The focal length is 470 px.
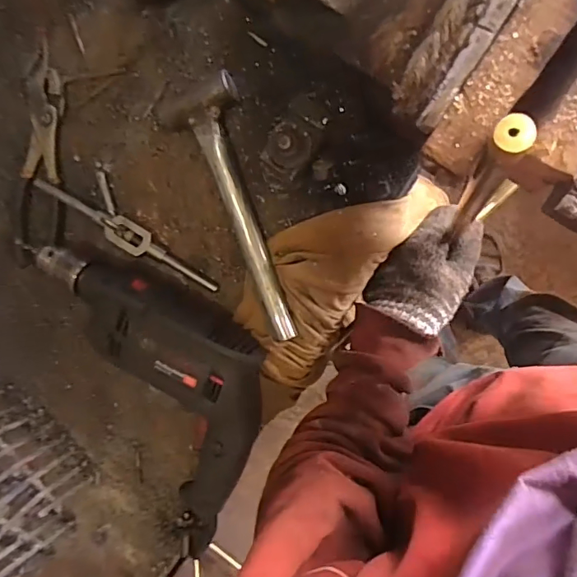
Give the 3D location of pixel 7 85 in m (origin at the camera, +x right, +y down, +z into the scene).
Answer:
(-0.286, -0.209, 0.493)

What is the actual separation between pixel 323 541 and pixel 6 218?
1.416 feet

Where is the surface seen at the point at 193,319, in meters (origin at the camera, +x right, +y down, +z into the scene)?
(-0.084, 0.027, 0.425)

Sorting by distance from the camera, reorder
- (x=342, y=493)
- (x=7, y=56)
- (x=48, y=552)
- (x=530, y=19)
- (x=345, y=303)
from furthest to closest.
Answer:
(x=48, y=552), (x=7, y=56), (x=345, y=303), (x=342, y=493), (x=530, y=19)

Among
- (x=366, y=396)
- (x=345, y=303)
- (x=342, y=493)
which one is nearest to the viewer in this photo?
(x=342, y=493)

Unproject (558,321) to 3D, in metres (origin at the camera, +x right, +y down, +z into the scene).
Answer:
(0.414, 0.050, 0.701)

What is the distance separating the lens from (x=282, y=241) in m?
0.428

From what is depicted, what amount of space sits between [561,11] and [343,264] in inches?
9.58

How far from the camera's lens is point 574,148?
19.0 cm

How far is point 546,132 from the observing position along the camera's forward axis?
19.2cm

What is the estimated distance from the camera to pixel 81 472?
1.731 ft

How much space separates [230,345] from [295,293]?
0.073 metres

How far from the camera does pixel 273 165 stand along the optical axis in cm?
37.6

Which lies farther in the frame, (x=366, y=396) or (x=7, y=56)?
(x=7, y=56)

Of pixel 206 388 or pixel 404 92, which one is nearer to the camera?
pixel 404 92

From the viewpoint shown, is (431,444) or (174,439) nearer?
(431,444)

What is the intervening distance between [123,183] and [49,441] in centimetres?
29.4

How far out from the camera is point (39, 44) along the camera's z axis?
1.525 feet

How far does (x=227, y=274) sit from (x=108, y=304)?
11.0 cm

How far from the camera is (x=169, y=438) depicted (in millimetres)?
500

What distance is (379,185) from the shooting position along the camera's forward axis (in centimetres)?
39.3

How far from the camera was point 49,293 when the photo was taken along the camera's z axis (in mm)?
515

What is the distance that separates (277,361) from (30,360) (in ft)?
0.918
